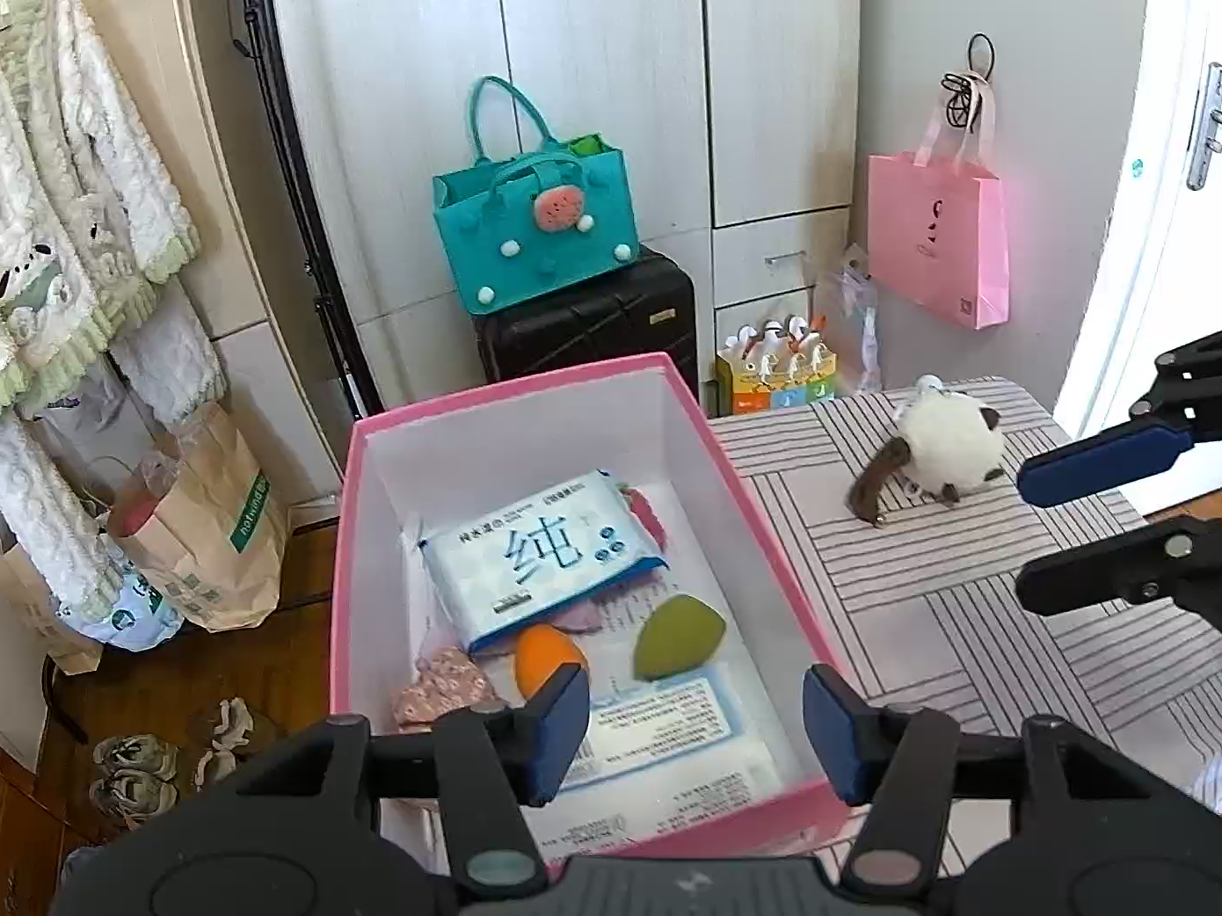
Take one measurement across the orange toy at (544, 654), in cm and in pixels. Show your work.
Real span: about 3.5 cm
Endpoints: (514, 670), (572, 641)
Span in the image = sqrt((572 - 514)^2 + (670 - 641)^2) = 65 px
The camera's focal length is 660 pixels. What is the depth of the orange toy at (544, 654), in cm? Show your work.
Distance from the camera = focal length * real span / span in the image = 660 * 3.5 / 65 = 35.5 cm
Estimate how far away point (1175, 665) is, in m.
0.348
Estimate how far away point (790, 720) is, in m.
0.318
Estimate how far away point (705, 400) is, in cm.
148.9
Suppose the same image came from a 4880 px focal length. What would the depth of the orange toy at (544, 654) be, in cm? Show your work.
Distance from the camera = focal length * real span / span in the image = 4880 * 3.5 / 65 = 262.8 cm
